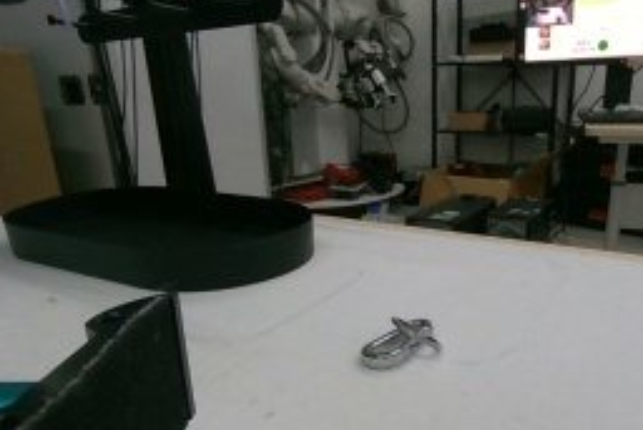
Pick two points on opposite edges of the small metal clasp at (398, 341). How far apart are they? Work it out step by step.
True span ≈ 4.0 cm
Endpoints: (360, 353), (432, 331)
Span in the image = √((432 − 360)² + (353 − 331)²) = 75 px
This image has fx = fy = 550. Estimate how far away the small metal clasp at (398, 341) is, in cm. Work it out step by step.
Depth = focal length × true span / span in the image = 550 × 4.0 / 75 = 29.3 cm
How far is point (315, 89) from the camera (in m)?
2.918
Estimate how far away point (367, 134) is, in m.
3.587
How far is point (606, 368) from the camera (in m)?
0.260
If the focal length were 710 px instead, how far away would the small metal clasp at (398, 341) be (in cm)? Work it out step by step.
Depth = focal length × true span / span in the image = 710 × 4.0 / 75 = 37.9 cm
